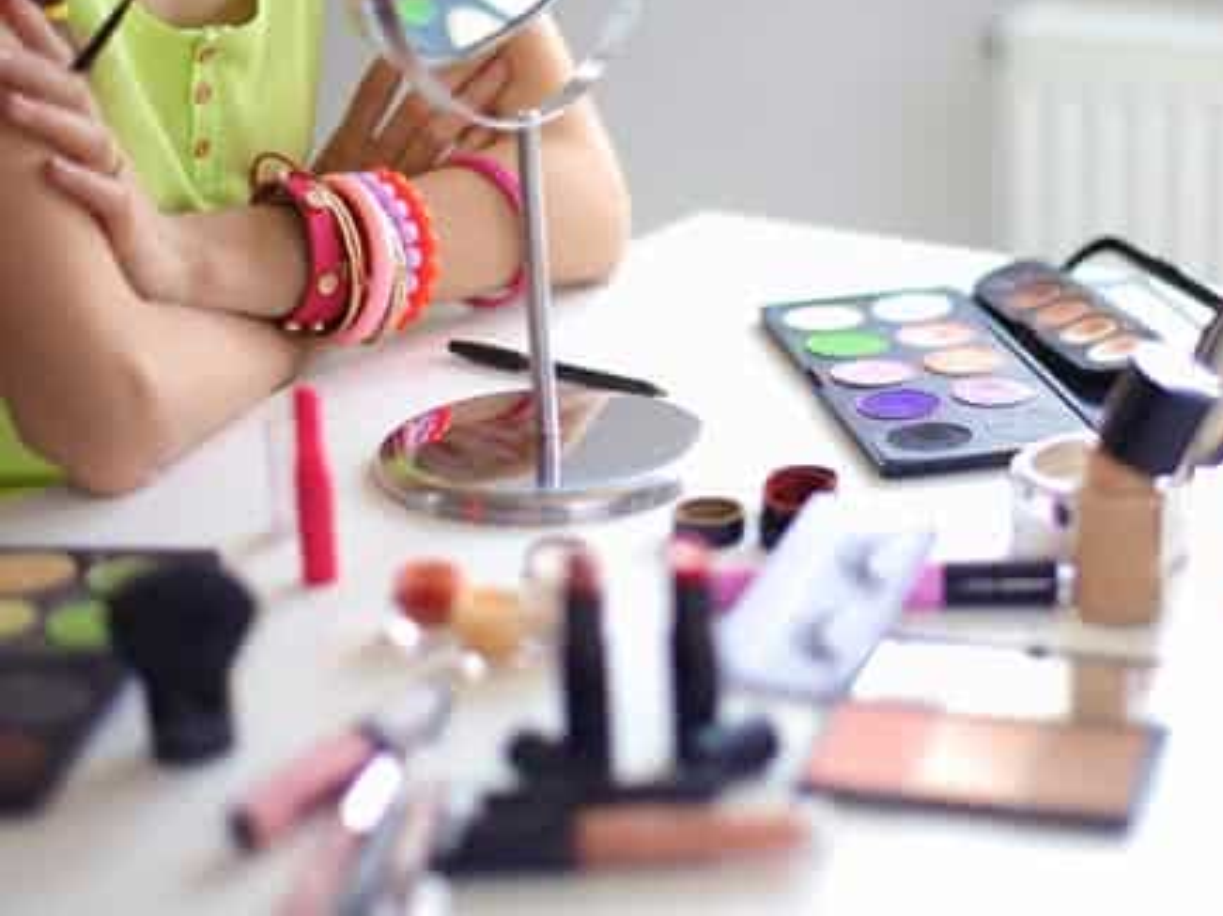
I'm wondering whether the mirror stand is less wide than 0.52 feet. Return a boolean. true
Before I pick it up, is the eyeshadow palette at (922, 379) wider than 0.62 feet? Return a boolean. false
